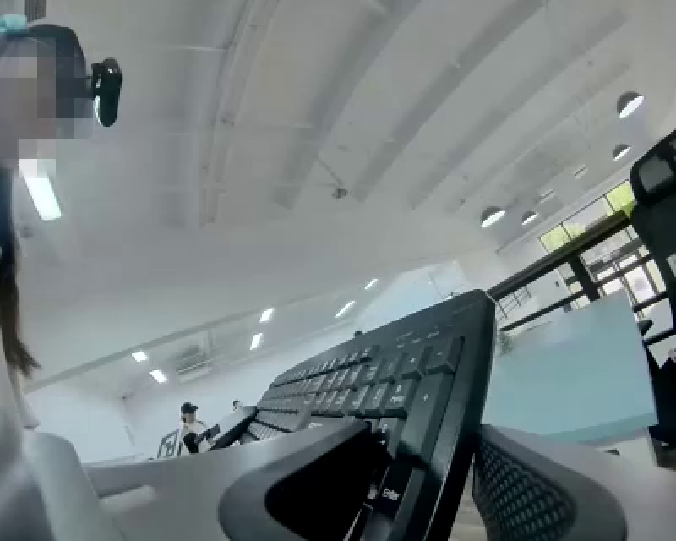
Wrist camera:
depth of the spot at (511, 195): 5.22 metres.
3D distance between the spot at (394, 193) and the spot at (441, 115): 1.73 metres.
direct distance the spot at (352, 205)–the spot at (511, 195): 3.97 metres.
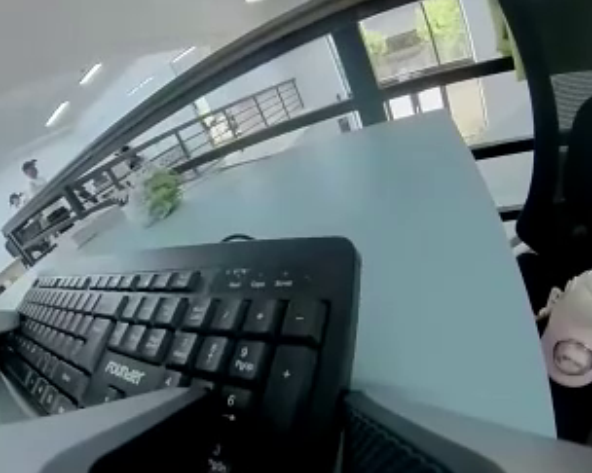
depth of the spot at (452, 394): 0.10 metres.
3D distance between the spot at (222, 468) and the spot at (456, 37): 7.15 metres.
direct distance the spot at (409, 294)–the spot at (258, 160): 0.51 metres.
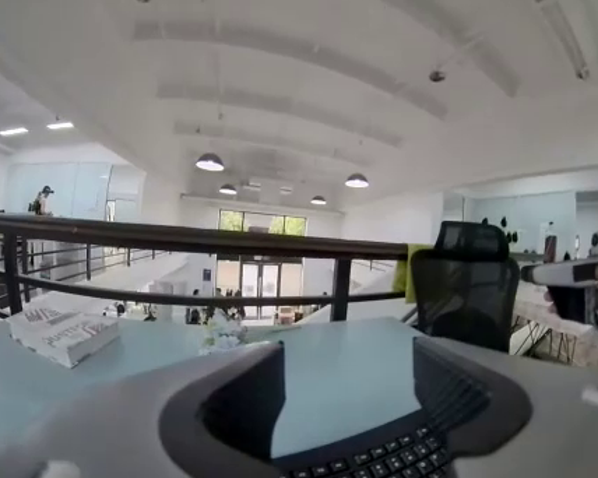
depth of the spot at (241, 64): 2.88 metres.
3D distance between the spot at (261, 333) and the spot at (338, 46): 3.55 metres.
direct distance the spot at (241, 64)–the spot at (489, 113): 4.28 metres.
